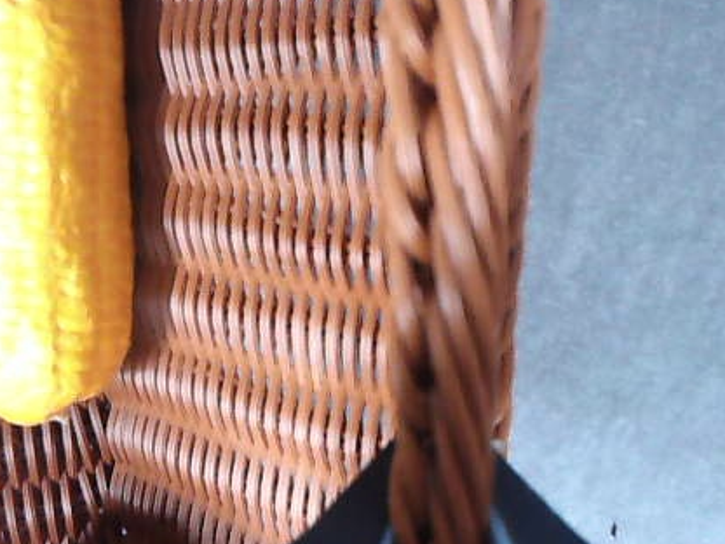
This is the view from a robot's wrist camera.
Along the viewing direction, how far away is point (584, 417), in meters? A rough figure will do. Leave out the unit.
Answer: 0.31
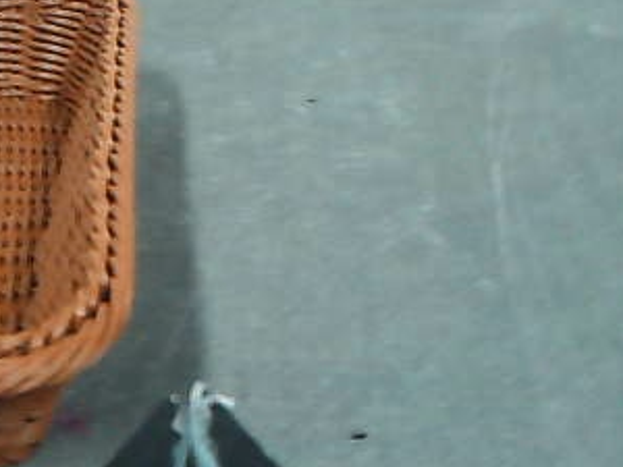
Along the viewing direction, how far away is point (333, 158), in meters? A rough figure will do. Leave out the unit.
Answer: 0.44
